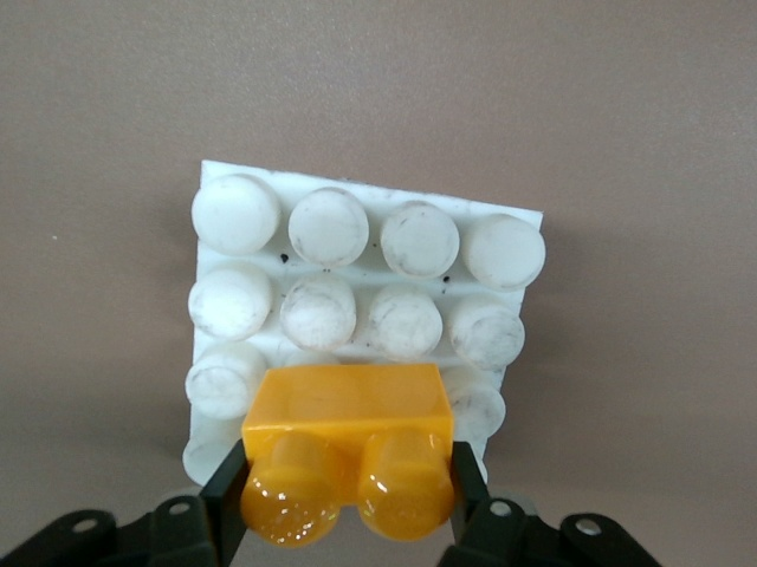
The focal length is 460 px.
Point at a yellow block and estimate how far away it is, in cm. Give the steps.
Location: (337, 436)
Edges: (248, 457), (450, 453)
Apparent span = √((450 − 248)² + (457 − 453)²) = 202 px
Actual span ≈ 5.9 cm
Distance = focal length × actual span / apparent span = 460 × 5.9 / 202 = 13.4 cm
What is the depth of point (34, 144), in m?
0.161
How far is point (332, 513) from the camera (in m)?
0.124
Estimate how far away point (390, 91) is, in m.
0.165
